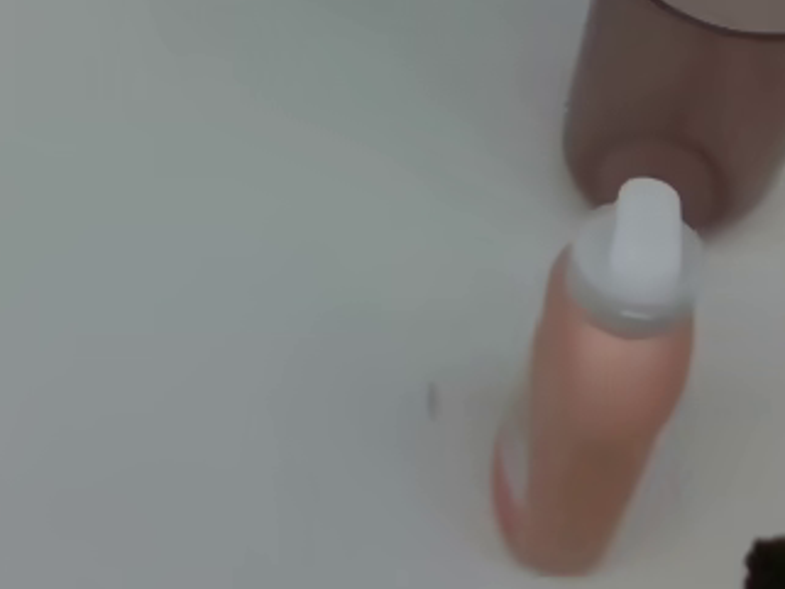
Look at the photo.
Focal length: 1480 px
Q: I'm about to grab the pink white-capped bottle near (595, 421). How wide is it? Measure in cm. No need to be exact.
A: ~3 cm.
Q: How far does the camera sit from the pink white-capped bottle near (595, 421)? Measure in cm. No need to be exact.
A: ~33 cm.
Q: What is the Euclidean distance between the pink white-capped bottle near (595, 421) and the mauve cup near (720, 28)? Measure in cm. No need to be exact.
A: ~11 cm.
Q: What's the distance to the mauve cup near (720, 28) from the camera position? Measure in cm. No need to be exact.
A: ~37 cm.
